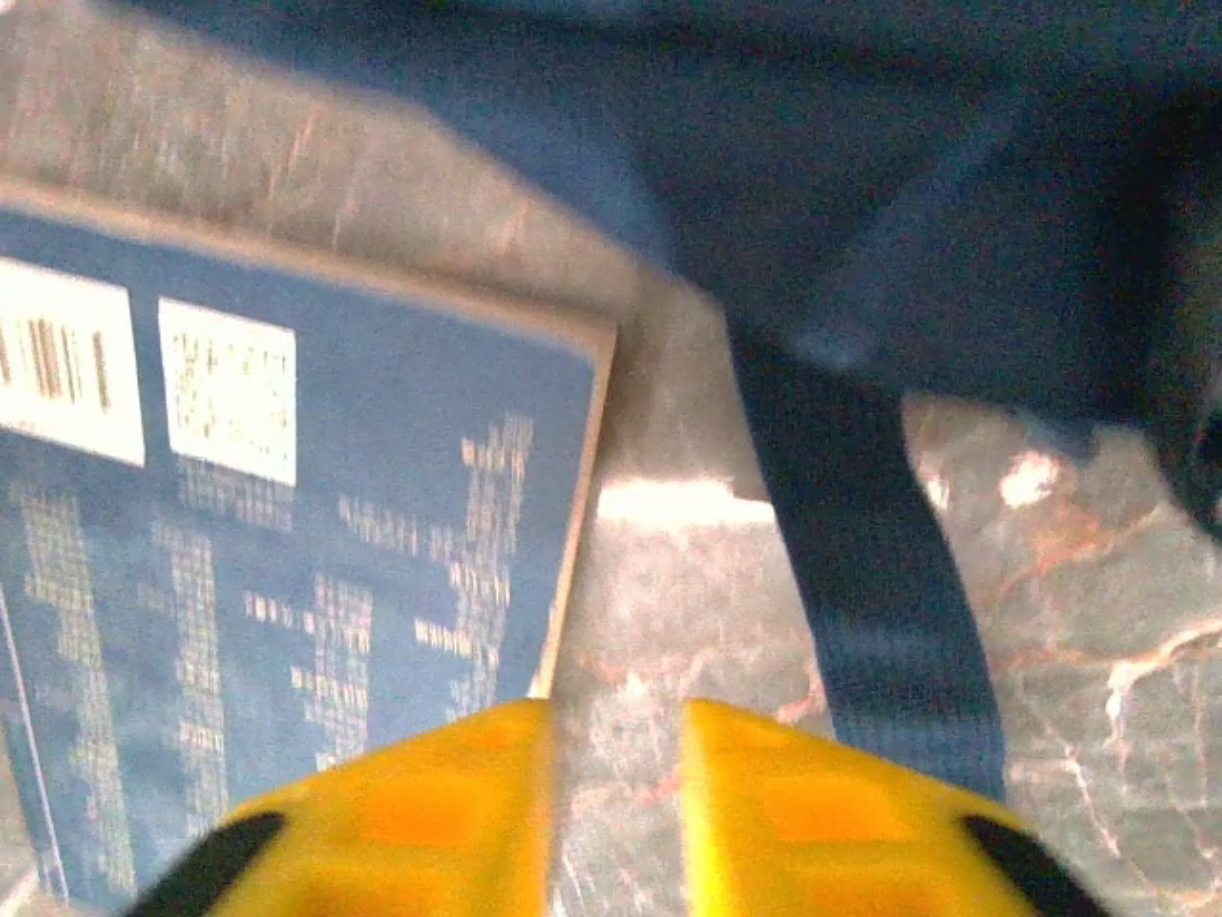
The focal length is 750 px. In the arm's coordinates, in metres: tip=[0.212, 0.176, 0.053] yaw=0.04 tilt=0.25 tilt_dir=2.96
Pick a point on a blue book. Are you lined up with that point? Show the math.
Blue book: at (294, 472)
Where the gripper would land: (676, 570)
Error right in the picture ≈ -0.065 m
Error up in the picture ≈ 0.015 m
Picture right, in the arm's axes = (cos(yaw), sin(yaw)) = (cos(0.04), sin(0.04)) = (0.999, 0.040)
Picture up, in the arm's axes = (-sin(yaw), cos(yaw)) = (-0.040, 0.999)
Move = error right × picture right + error up × picture up = -0.065 × (0.999, 0.040) + 0.015 × (-0.040, 0.999) = (-0.066, 0.012) m
New position = tip + move = (0.212, 0.176) + (-0.066, 0.012) = (0.146, 0.188) m
Length of the move = √((-0.066)² + 0.012²) = 0.067 m
Lined up (within 0.02 m)? 0.067 ≥ 0.02, so no
